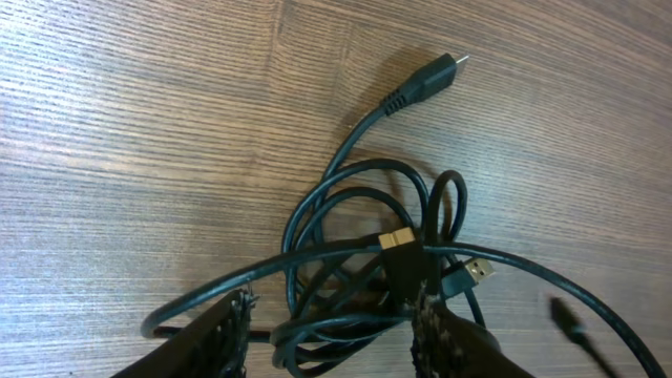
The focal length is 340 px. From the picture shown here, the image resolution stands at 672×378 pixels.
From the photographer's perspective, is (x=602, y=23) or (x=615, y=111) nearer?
(x=602, y=23)

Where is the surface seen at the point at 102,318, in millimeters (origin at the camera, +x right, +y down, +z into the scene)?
(-122, 67, 175)

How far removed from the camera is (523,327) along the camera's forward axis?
0.275 meters

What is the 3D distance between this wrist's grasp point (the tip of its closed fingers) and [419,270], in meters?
0.079

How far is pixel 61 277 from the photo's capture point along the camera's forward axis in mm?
165

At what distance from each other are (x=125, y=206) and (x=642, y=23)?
34.2 cm

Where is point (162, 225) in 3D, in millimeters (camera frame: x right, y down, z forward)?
(-89, 18, 172)

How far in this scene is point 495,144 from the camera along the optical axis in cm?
22.1

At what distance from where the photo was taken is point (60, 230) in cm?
15.9

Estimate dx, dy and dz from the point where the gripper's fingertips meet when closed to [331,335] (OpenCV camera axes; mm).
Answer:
(-2, 47, 93)

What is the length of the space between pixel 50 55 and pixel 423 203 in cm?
19.5

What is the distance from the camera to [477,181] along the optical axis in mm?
224

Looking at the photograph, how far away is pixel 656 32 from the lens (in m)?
0.237

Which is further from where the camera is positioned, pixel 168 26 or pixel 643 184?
pixel 643 184

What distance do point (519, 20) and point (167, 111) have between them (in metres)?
0.205

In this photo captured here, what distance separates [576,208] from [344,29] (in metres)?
0.221

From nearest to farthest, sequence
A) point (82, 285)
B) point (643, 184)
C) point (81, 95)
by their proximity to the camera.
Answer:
point (81, 95)
point (82, 285)
point (643, 184)

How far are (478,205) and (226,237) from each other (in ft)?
0.532

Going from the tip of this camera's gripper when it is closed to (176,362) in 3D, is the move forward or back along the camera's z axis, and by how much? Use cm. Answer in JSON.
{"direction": "back", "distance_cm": 3.8}

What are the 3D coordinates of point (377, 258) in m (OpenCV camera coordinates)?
(0.023, 0.039, 0.191)

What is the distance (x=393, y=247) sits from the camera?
16.7cm

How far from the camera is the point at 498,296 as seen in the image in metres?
0.258

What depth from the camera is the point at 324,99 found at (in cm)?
18.1

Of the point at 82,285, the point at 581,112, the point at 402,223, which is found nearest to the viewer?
the point at 82,285

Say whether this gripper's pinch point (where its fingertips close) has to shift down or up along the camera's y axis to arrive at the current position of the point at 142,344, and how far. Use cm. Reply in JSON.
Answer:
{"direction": "down", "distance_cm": 5.1}

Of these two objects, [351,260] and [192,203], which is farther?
[351,260]

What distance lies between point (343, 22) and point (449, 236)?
5.69 inches
